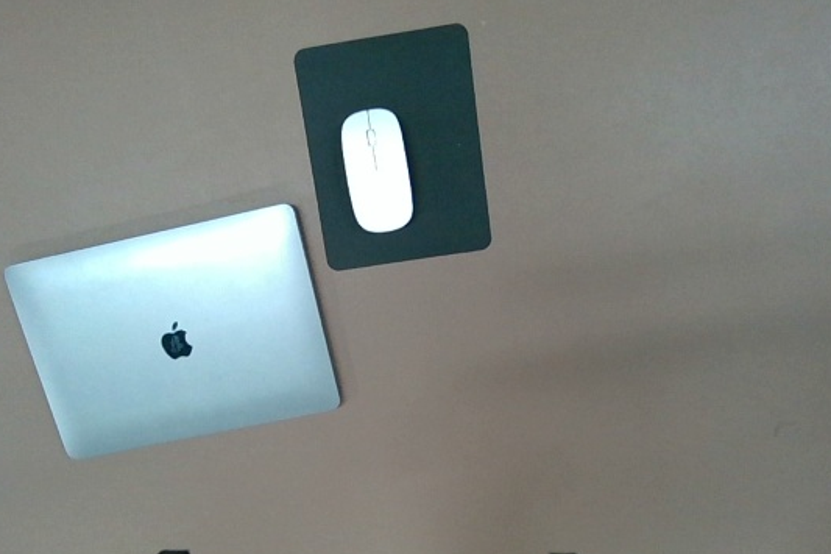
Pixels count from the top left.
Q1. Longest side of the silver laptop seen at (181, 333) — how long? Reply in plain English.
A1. A ruler laid along the silver laptop seen at (181, 333) would read about 0.302m.

